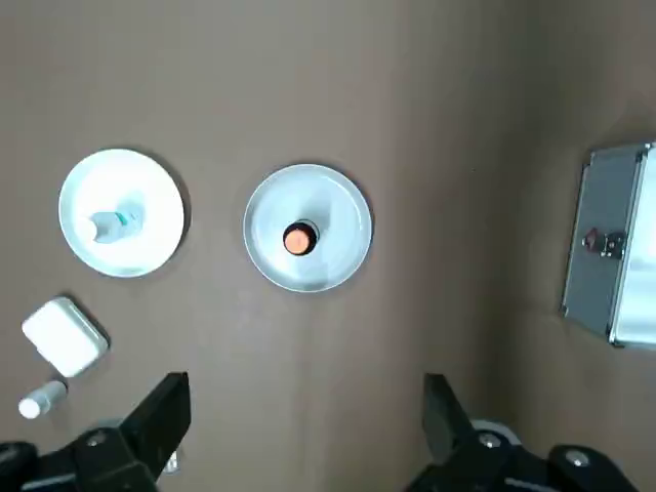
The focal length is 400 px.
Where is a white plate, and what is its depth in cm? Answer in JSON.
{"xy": [315, 194], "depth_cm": 57.8}
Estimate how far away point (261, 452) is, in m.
0.639
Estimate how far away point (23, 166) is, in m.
0.583
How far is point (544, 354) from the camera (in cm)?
61.0
